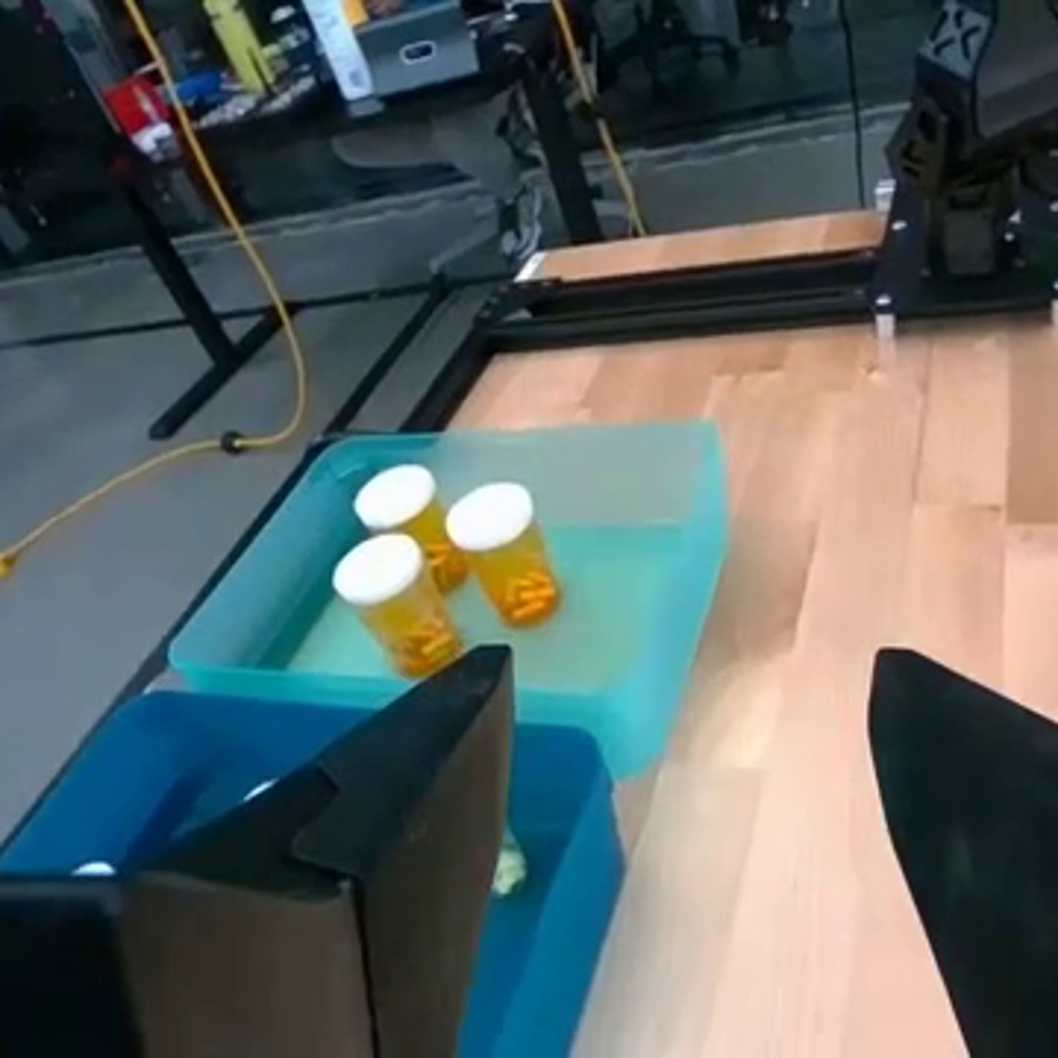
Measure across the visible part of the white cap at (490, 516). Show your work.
Actual size ≈ 4.7 cm
Endpoints: (450, 537), (531, 496)
Apparent size = √((531 − 450)² + (537 − 496)²) = 91 px
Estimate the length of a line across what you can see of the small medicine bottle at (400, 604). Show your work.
Actual size ≈ 3.9 cm
Endpoints: (365, 623), (436, 587)
Apparent size = √((436 − 365)² + (623 − 587)²) = 80 px
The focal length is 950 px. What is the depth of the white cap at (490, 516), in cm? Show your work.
Depth = focal length × actual size / apparent size = 950 × 4.7 / 91 = 49.1 cm
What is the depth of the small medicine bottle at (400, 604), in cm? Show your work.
Depth = focal length × actual size / apparent size = 950 × 3.9 / 80 = 46.3 cm
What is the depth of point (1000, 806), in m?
0.078
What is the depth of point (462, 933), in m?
0.092
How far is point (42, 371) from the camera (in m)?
3.663
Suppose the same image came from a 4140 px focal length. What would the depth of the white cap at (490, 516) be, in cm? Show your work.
Depth = focal length × actual size / apparent size = 4140 × 4.7 / 91 = 213.8 cm
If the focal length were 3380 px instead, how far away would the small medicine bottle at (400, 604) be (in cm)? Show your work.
Depth = focal length × actual size / apparent size = 3380 × 3.9 / 80 = 164.8 cm
